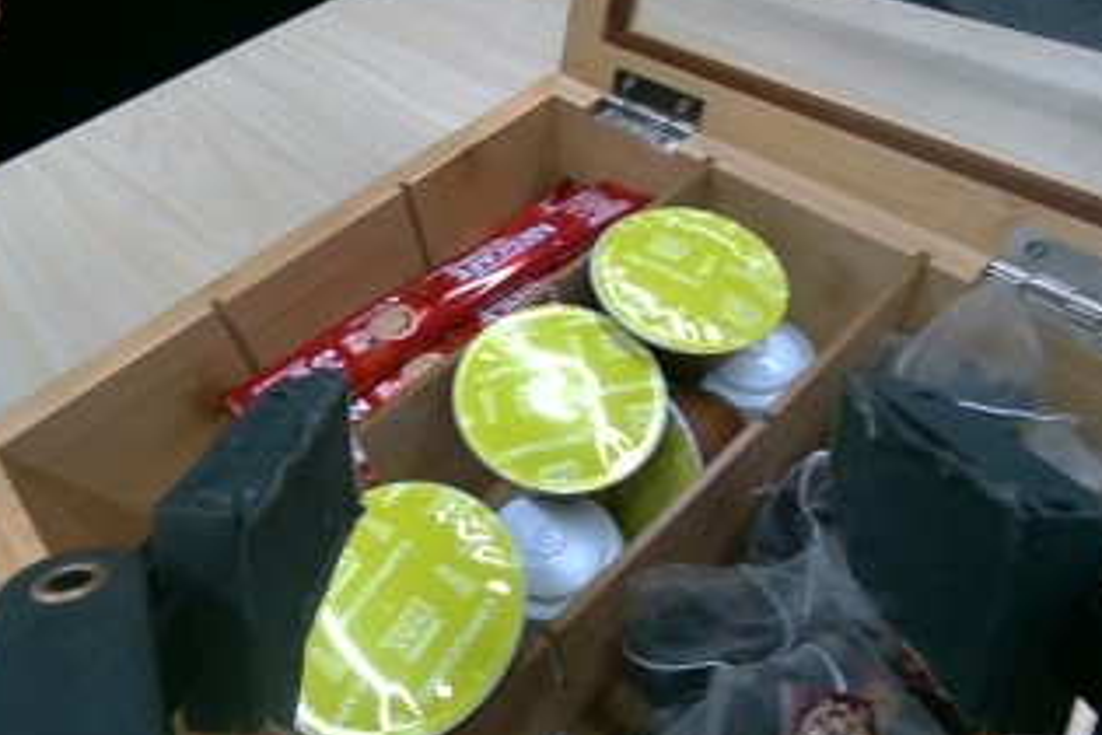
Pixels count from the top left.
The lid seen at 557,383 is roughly 5.3 cm across.
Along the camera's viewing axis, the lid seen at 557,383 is 19.0 cm out.
